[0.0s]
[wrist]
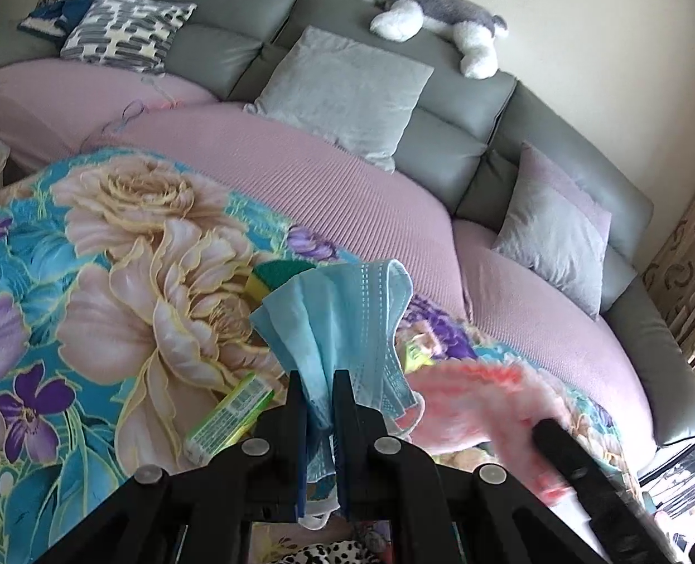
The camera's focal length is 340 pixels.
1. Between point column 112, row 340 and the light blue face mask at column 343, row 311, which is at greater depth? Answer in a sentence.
Seen from the camera, of point column 112, row 340 and the light blue face mask at column 343, row 311 the further one is point column 112, row 340.
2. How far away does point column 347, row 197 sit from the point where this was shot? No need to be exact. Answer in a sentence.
The depth at point column 347, row 197 is 0.59 m.
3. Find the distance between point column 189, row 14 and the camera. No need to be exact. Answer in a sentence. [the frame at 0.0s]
The depth at point column 189, row 14 is 0.84 m.
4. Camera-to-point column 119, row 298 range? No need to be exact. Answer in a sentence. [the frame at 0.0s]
The z-distance from the camera to point column 119, row 298 is 0.24 m.
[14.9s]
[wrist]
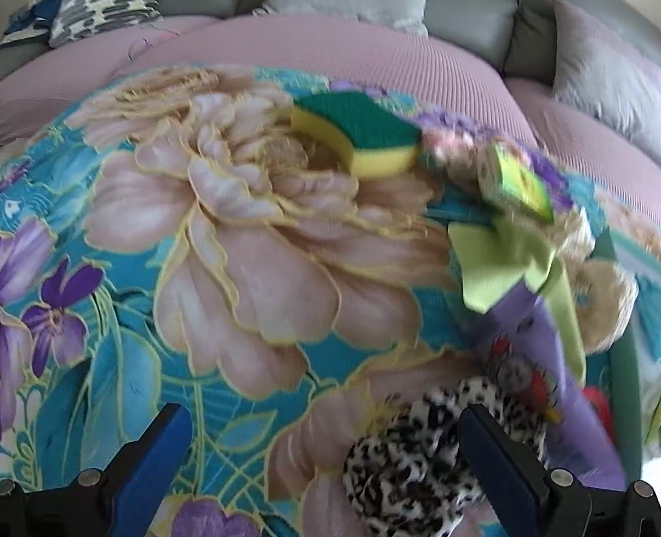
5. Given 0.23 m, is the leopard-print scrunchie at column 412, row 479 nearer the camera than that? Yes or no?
Yes.
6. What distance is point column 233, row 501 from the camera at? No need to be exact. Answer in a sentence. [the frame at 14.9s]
Relative to the camera, point column 233, row 501 sits at a depth of 0.11 m.
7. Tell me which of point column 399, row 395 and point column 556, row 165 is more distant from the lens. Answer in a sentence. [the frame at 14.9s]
Between point column 399, row 395 and point column 556, row 165, the one lying at greater depth is point column 556, row 165.
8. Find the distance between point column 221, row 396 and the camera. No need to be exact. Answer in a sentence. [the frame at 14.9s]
Looking through the camera, point column 221, row 396 is about 0.14 m away.
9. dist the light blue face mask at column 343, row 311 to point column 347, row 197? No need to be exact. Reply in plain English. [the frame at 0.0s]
Straight-line distance, the light blue face mask at column 343, row 311 to point column 347, row 197: 0.48 m.
